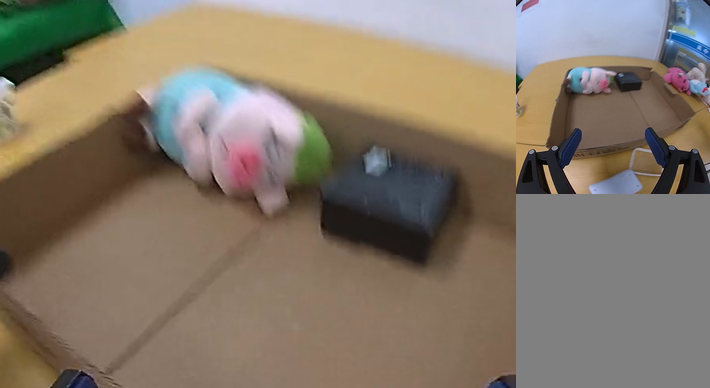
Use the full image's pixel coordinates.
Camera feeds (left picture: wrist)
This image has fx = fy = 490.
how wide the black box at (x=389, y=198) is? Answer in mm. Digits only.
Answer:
108
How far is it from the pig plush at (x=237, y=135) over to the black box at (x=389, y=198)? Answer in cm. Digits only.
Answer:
13.8
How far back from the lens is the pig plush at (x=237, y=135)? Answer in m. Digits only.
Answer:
0.412
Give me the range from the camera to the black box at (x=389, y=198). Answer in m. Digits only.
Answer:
0.395
